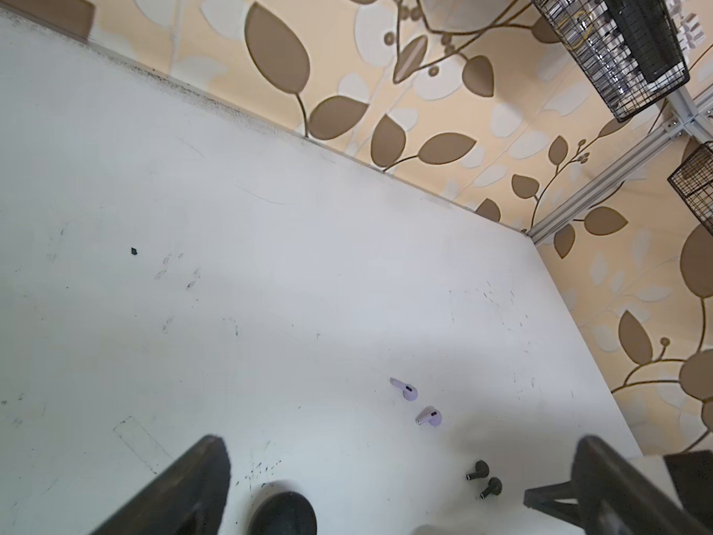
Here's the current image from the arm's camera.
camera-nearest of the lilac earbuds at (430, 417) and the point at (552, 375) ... the lilac earbuds at (430, 417)
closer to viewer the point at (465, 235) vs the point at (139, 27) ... the point at (139, 27)
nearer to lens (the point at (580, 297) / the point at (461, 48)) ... the point at (461, 48)
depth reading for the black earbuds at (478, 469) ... 39 cm
